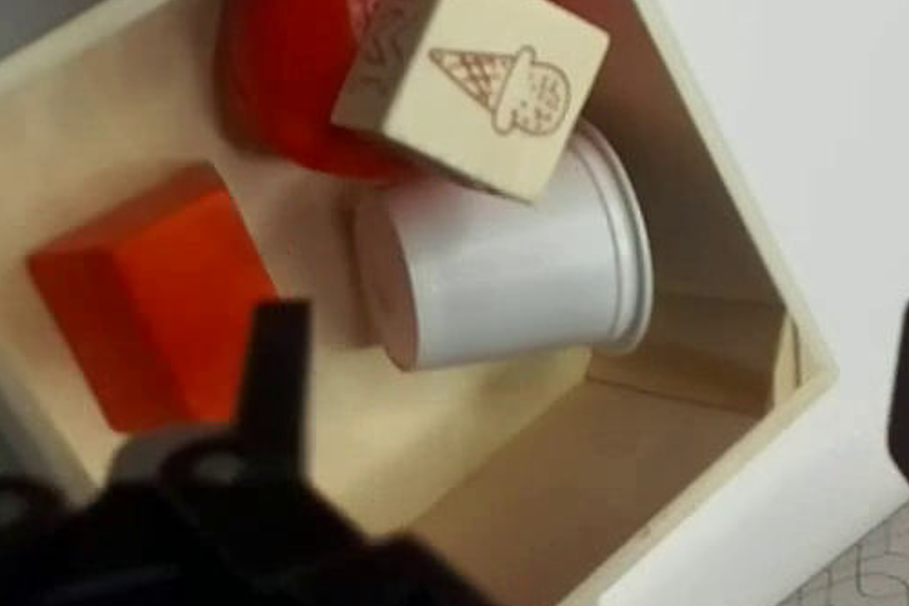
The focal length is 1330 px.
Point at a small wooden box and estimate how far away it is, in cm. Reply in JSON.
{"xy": [609, 486], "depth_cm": 26.8}
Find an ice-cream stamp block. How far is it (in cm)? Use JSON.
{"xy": [508, 86], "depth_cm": 22.6}
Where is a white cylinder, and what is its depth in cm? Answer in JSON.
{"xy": [519, 268], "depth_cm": 25.0}
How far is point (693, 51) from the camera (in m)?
0.32
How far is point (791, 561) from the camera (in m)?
0.34
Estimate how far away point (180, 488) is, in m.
0.12
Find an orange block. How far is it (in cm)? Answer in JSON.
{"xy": [164, 293], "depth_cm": 23.0}
